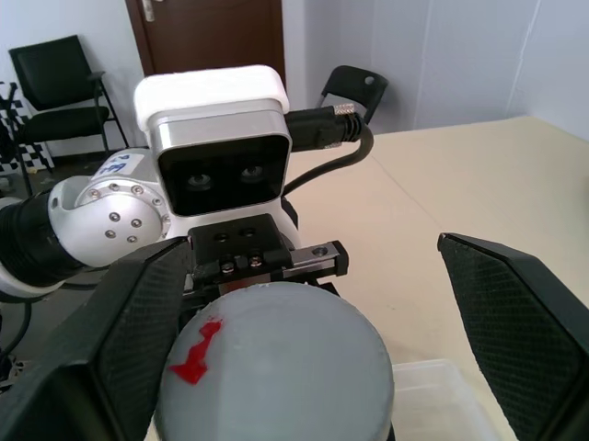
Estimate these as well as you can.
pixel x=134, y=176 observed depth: 20.2 centimeters.
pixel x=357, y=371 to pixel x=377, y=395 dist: 0.6 centimeters.
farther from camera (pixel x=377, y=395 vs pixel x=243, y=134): Pixel x=243, y=134.
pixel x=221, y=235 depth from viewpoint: 14.2 centimeters.
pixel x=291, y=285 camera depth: 9.2 centimeters.
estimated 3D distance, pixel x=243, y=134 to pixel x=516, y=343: 8.5 centimeters.
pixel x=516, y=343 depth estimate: 6.9 centimeters.
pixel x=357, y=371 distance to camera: 7.4 centimeters.
